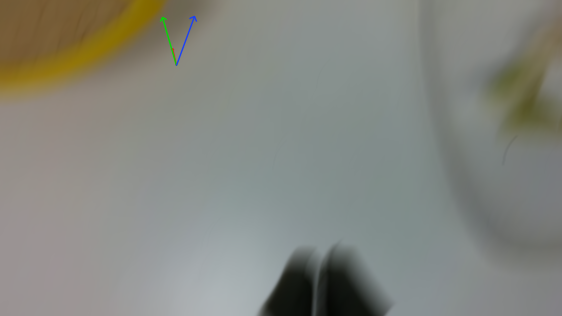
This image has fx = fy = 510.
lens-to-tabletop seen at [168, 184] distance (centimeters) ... 39.4
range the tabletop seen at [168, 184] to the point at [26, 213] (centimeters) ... 11.0
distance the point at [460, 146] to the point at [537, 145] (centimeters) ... 5.3
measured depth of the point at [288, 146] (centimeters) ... 38.9
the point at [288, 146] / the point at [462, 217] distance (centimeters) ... 13.7
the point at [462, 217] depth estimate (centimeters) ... 36.7
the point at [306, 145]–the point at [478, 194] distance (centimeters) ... 13.0
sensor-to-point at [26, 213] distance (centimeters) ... 40.2
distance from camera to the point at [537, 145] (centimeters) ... 35.8
